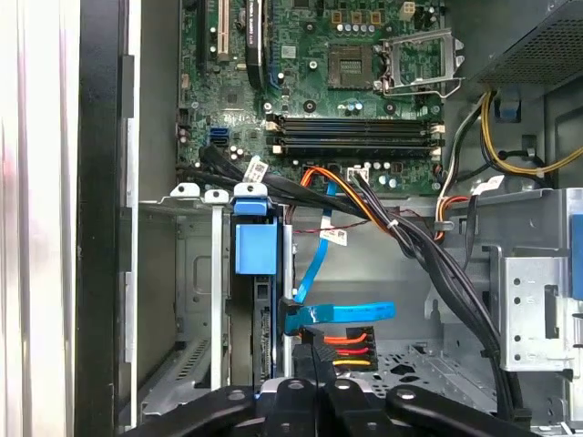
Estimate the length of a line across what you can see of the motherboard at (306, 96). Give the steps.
Actual span ≈ 24.4 cm
Opposite edges: (179, 95), (440, 98)
Apparent span = √((440 − 179)² + (98 − 95)²) = 261 px
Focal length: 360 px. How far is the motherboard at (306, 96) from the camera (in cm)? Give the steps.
Distance from the camera = focal length × actual span ÷ apparent span = 360 × 24.4 ÷ 261 = 33.7 cm
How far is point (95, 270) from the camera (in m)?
0.17
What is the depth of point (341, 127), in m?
0.33
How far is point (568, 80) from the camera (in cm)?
30.9
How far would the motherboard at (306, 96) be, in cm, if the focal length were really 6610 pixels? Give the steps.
Distance from the camera = focal length × actual span ÷ apparent span = 6610 × 24.4 ÷ 261 = 617.9 cm
